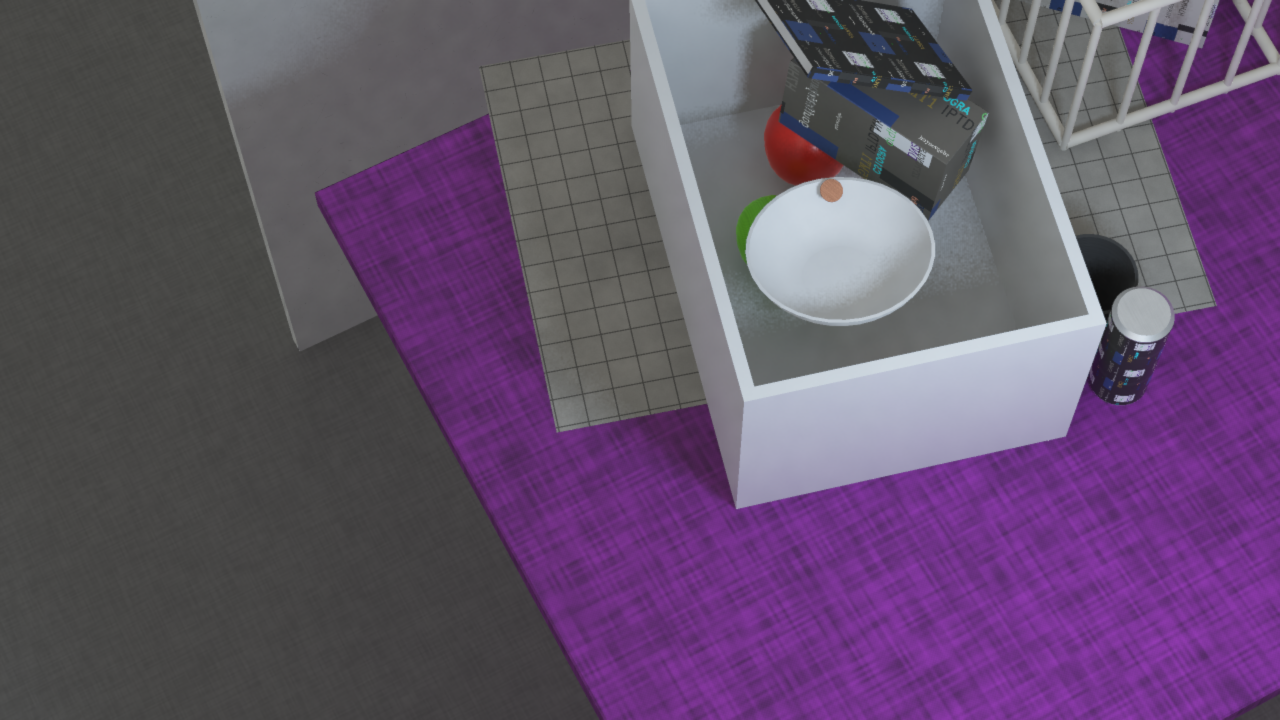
The point at (996, 329) sits 2.2 m from the camera.
The can located at (1131, 345) and the book located at (865, 46) sit about 0.3 m from each other.
The estimated depth of the book located at (865, 46) from the camera is 2.1 m.
The estimated depth of the can located at (1131, 345) from the camera is 2.1 m.
